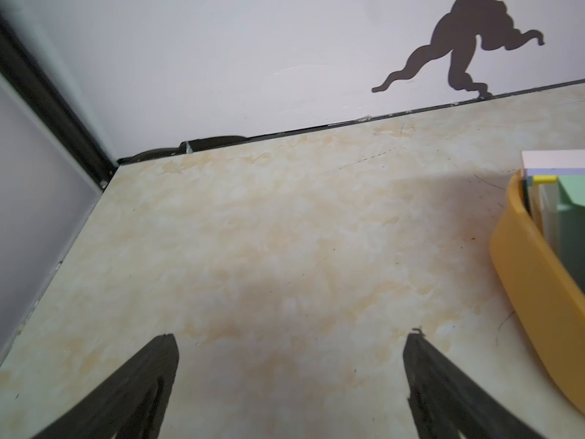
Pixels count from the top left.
Depth of point (175, 107) from the viewer? Maybe 366 mm.
When you look at this picture and think about how far things are from the camera, which would you say is nearer, point (107, 90) or point (299, 334)? Pretty sure it's point (299, 334).
What distance is point (248, 23) from the camera at? Maybe 311 mm.
